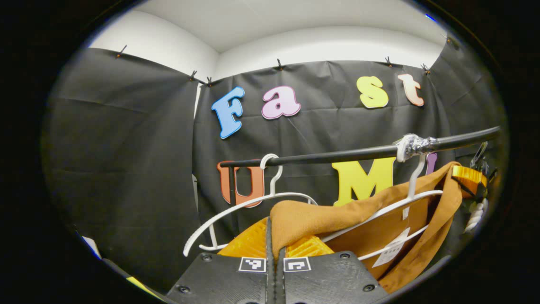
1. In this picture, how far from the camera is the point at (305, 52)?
1118 mm
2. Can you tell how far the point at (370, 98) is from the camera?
605 mm
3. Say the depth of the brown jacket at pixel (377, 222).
119 mm
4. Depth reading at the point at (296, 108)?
710 mm
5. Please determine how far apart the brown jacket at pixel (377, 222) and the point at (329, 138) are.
574 mm
